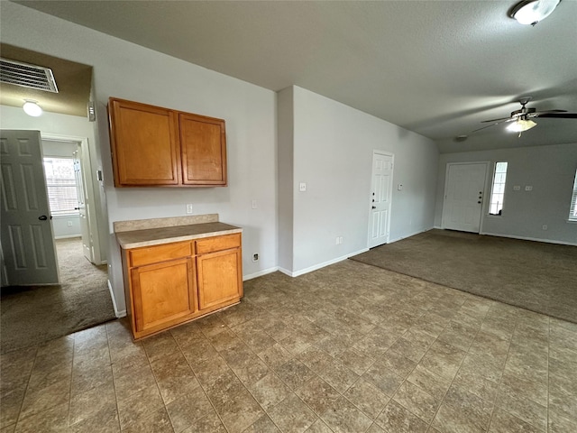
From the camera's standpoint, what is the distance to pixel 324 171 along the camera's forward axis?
3.61 meters

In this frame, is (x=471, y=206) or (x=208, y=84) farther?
(x=471, y=206)

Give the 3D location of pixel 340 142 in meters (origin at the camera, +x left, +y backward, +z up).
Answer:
(-0.85, -3.80, 1.22)

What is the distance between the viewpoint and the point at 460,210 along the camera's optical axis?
6867 millimetres

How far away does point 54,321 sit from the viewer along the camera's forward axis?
231 centimetres

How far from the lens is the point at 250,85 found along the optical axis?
3.04 metres

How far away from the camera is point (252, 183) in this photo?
3.21m

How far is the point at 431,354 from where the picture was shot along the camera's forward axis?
1.89 metres

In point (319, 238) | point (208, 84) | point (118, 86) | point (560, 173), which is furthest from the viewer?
point (560, 173)

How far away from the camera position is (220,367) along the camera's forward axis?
174 centimetres

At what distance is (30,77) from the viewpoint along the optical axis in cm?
226

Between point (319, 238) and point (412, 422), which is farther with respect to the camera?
point (319, 238)

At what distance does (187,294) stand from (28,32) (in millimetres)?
2472

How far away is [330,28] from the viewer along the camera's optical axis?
1964 millimetres

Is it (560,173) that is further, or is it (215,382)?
(560,173)

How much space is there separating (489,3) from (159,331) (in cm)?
374

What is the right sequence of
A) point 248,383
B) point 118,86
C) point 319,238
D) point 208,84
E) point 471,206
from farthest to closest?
point 471,206 > point 319,238 > point 208,84 > point 118,86 > point 248,383

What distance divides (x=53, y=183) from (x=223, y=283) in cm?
618

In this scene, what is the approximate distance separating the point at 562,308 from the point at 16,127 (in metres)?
7.32

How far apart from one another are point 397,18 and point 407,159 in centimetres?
427

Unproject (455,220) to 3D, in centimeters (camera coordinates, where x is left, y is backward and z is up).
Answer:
(-504, -698, -12)

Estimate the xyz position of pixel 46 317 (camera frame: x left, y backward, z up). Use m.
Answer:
(2.50, -2.39, -1.04)

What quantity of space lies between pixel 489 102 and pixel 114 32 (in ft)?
16.0
